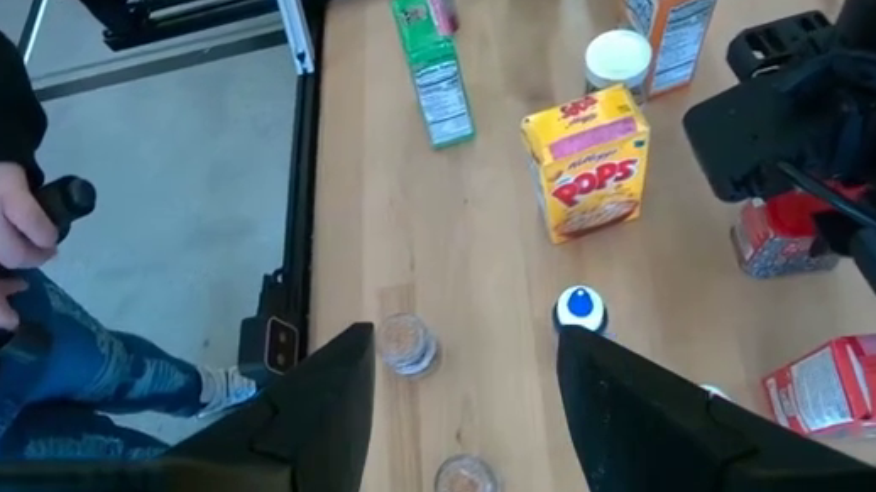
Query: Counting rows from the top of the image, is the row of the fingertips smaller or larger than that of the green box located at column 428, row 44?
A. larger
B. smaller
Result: A. larger
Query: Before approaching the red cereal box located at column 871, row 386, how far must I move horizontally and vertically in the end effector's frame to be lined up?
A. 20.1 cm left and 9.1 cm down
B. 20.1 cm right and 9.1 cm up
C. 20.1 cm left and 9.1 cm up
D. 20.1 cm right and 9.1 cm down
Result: D. 20.1 cm right and 9.1 cm down
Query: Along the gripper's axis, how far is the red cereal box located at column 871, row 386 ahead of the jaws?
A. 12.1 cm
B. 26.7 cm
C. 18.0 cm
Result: A. 12.1 cm
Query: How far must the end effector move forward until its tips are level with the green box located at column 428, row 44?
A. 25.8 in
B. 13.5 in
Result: B. 13.5 in
